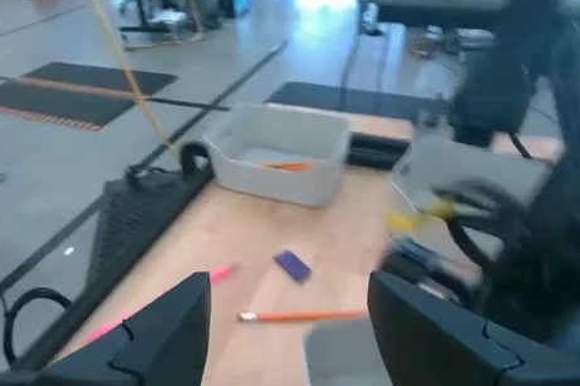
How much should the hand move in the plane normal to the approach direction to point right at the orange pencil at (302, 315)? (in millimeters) right by 39 millimeters; down by 187 millimeters
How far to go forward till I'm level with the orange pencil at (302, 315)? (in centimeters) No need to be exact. 28 centimeters
